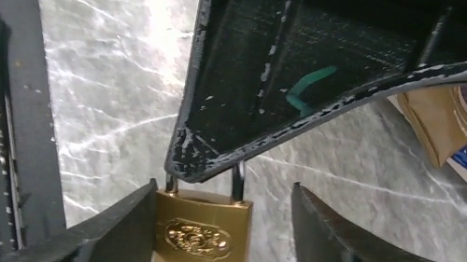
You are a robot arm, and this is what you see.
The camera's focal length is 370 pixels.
Guess how far the padlock located at (204, 227) is from the lens. Roughly is fine. Answer in a sentence.
The estimated depth of the padlock located at (204, 227) from the camera is 13 cm.

